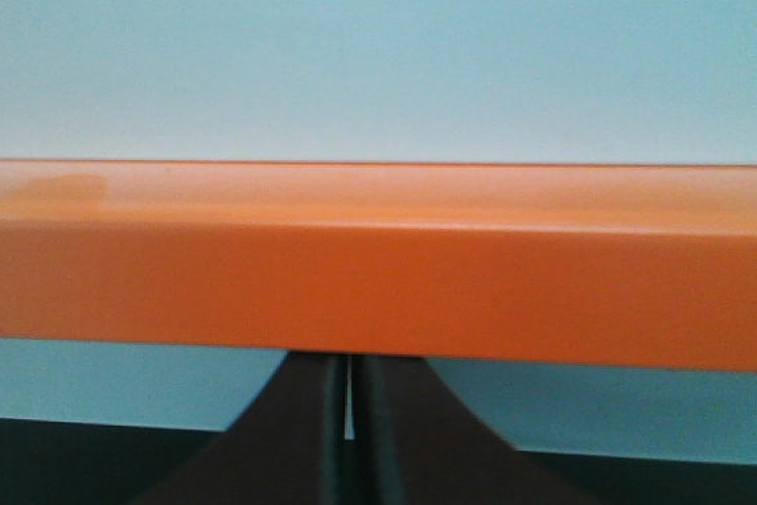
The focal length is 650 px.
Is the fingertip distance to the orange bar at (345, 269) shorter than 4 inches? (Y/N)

Y.

